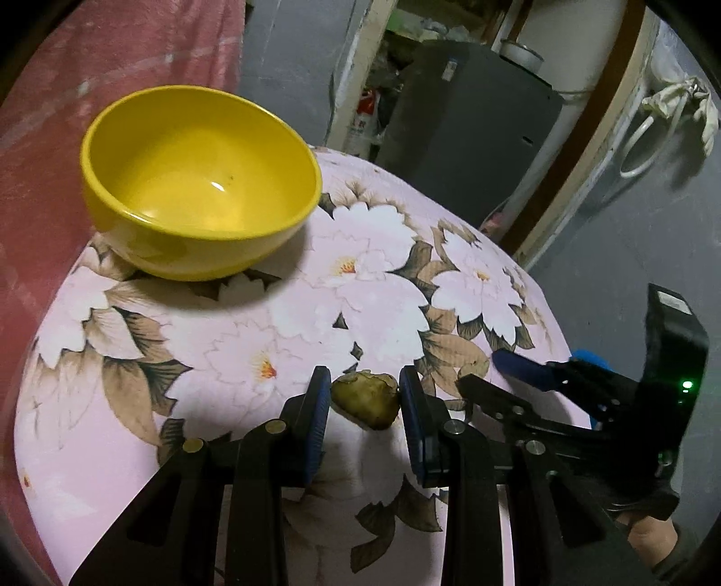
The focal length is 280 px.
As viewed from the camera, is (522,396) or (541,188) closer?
(522,396)

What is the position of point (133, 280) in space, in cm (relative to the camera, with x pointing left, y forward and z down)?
(11.9, 10.7, -1.2)

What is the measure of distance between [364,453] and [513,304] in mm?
189

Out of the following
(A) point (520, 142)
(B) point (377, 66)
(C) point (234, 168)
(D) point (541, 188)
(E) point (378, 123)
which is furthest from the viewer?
(E) point (378, 123)

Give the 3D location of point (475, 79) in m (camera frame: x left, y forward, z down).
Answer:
(-0.379, 0.633, -0.747)

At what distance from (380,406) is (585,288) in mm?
926

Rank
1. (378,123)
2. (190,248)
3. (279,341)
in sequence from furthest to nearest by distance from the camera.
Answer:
(378,123) > (279,341) > (190,248)

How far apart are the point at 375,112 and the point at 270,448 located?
4.936 ft

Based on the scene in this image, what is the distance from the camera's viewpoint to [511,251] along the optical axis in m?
0.88

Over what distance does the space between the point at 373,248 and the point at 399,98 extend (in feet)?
4.27

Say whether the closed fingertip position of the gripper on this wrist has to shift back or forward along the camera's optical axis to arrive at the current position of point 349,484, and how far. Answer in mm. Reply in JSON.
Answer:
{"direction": "back", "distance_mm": 24}

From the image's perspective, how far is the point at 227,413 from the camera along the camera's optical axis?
104 millimetres

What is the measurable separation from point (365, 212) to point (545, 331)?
215 millimetres

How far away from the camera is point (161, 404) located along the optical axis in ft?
0.29

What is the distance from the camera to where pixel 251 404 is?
11.1 cm

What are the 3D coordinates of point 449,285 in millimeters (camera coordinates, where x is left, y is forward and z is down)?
(-68, 207, -14)

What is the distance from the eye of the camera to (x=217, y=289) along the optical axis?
0.14m

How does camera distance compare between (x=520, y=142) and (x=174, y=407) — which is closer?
(x=174, y=407)

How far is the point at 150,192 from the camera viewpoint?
130mm

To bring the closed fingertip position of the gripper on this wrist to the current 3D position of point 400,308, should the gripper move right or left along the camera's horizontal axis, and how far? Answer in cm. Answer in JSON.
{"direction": "right", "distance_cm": 2.6}

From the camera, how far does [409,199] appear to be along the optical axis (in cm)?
24.3

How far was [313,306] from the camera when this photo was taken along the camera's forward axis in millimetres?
161

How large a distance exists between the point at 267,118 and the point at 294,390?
0.571 feet

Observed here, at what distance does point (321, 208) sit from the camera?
0.661 feet

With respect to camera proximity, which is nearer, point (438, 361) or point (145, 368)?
point (145, 368)

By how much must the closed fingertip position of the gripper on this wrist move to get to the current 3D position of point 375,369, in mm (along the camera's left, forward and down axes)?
(-8, 27, 3)

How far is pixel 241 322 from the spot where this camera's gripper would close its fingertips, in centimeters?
6.6
